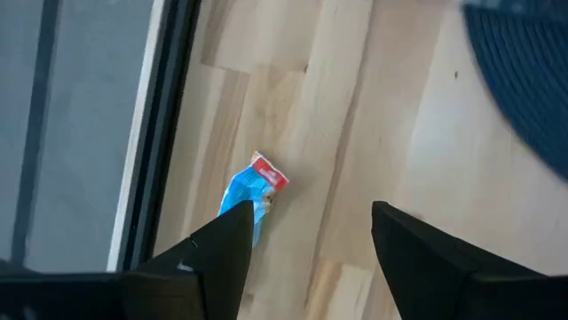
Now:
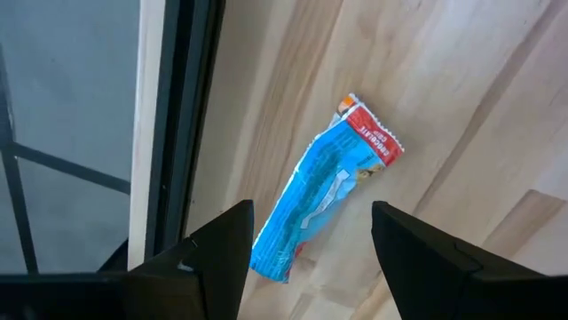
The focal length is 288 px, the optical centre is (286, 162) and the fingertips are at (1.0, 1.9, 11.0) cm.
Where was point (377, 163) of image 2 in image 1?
[270, 189]
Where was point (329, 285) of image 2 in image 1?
out of view
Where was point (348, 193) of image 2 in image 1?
[260, 220]
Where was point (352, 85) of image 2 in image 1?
[257, 146]
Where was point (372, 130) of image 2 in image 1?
[267, 169]
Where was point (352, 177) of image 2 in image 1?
[261, 206]
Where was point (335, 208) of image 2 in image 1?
[256, 233]
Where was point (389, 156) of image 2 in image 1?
[276, 184]
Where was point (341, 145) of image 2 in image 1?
[247, 180]
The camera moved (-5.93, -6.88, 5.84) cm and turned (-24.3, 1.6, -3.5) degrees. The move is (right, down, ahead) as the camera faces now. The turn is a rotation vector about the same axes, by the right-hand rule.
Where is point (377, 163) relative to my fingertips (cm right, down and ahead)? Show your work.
Match in image 1: (270, 189)
Lens distortion: small
Without the rotation = (270, 189) rotated by (24.3, -1.6, 3.5) degrees = (263, 62)
Disparity in x = 263 - 377 = -114 px
Pixels from centre = 263 - 286 = -23 px
Depth = (focal length * move right - pixels from centre * move ahead) / disparity = (288 * (-5.93) - (-23) * 5.84) / (-114) = (-1707.84 - (-134.32)) / (-114) = -1573.52 / (-114) = 13.8 cm
Right of the camera = (x - centre x) * depth / focal length = (377 - 286) * 13.8 / 288 = 4.4 cm
Down from the camera = (y - centre y) * depth / focal length = (163 - 162) * 13.8 / 288 = 0.0 cm
Offset = (right, down, depth) - fingertips = (4.4, 0.0, 13.8) - (1.0, 1.9, 11.0) = (3.4, -1.9, 2.8) cm
Would the fingertips close on that exact spot? no
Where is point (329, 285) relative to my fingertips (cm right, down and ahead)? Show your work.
Match in image 1: out of view, so can't triangulate
Depth by eye ~ 21.0 cm
Right of the camera = (x - centre x) * depth / focal length = (329 - 286) * 21.0 / 288 = 3.1 cm
Down from the camera = (y - centre y) * depth / focal length = (285 - 162) * 21.0 / 288 = 9.0 cm
Offset = (right, down, depth) - fingertips = (3.1, 9.0, 21.0) - (1.0, 1.9, 11.0) = (2.1, 7.1, 10.0) cm
Would the fingertips close on that exact spot? no
